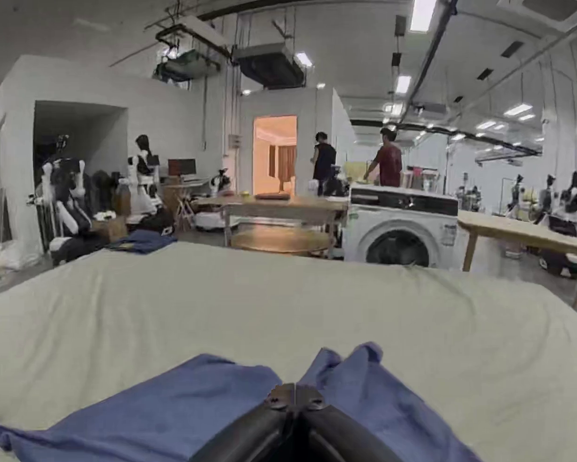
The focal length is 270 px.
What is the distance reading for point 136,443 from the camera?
0.22 m

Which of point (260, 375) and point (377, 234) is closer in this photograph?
point (260, 375)

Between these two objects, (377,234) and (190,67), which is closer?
(377,234)

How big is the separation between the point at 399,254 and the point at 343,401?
1166 mm

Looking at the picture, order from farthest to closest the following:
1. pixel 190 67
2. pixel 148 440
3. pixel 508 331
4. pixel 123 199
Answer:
1. pixel 190 67
2. pixel 123 199
3. pixel 508 331
4. pixel 148 440

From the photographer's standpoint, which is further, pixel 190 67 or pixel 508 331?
pixel 190 67

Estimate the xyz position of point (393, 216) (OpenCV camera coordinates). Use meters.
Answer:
(0.522, -0.080, 1.270)

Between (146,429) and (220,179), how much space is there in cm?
381.7

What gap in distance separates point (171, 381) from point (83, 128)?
632.7cm

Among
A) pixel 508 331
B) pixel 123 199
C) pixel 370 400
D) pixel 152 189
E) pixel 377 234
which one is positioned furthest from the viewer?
pixel 123 199

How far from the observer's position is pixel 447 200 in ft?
3.89

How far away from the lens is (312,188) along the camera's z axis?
9.273 ft

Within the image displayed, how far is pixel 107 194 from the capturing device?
12.828 ft

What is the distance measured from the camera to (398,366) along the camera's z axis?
0.40 meters

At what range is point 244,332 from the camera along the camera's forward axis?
506 mm

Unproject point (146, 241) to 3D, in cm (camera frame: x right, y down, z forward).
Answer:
(-63.5, 3.0, 108.6)

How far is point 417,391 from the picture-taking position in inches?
13.15

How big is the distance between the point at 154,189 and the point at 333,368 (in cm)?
392.7

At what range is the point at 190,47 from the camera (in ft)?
14.85

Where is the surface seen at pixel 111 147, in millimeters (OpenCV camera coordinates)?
(-3432, -1750, 4343)

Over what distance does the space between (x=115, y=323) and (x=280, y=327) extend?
1.231 ft

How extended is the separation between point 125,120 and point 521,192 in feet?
27.11

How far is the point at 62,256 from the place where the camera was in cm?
214.3
